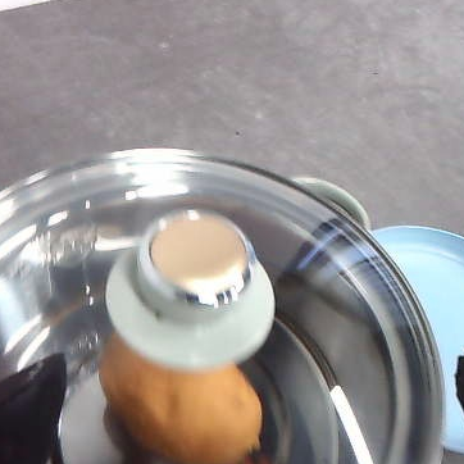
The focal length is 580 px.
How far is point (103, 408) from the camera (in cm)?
34.8
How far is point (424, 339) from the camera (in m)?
0.293
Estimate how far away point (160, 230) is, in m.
0.236
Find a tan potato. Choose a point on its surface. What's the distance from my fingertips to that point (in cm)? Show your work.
Where the fingertips would meet: at (264, 369), depth ≈ 13.3 cm
Tan potato: at (196, 418), depth ≈ 28.5 cm
Forward = object depth − fingertip depth = 28.5 − 13.3 = 15.2 cm
Right of the fingertips ≈ -3.3 cm
Down from the fingertips ≈ 5.5 cm
Total distance = √(forward² + right² + down²) = √(15.2² + (-3.3)² + 5.5²) = 16.5 cm
